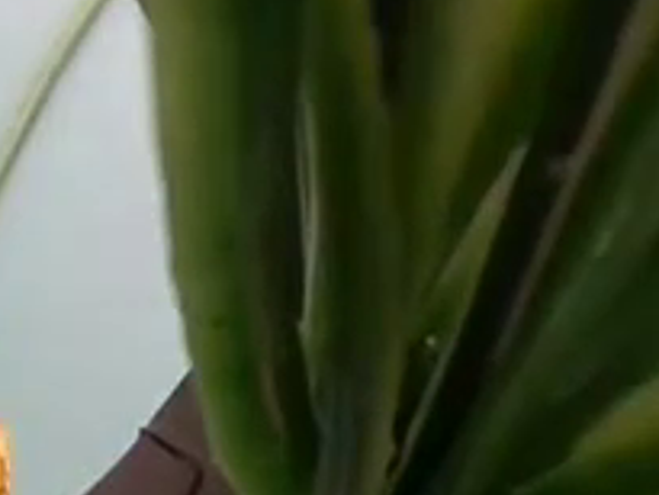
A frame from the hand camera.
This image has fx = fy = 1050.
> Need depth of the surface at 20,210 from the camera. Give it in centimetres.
35.7
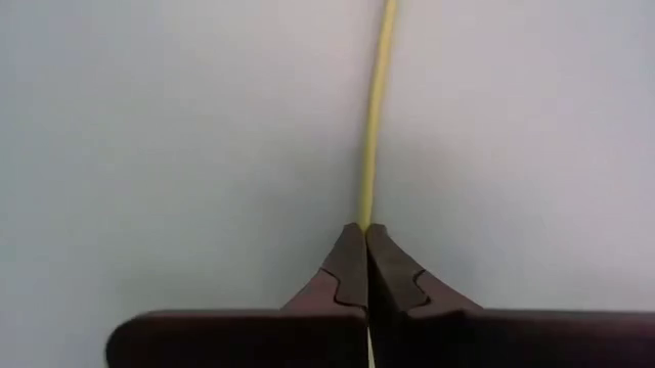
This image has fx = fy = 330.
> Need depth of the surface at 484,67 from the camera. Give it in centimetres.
9.8
